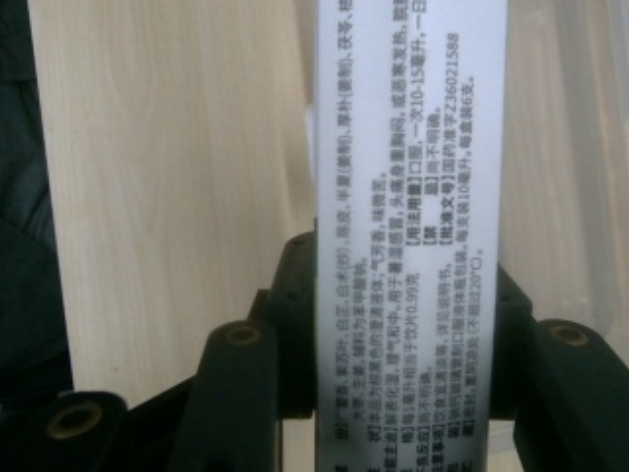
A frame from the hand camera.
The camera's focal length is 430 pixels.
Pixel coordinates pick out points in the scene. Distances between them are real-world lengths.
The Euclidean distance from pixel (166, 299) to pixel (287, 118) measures 0.151 m.
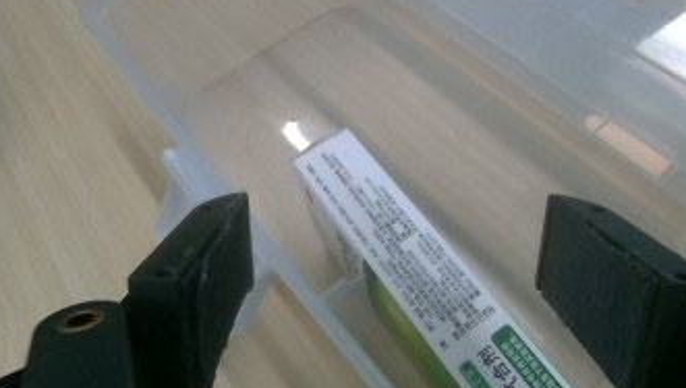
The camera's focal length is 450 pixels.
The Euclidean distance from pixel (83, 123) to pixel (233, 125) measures 0.112 m.
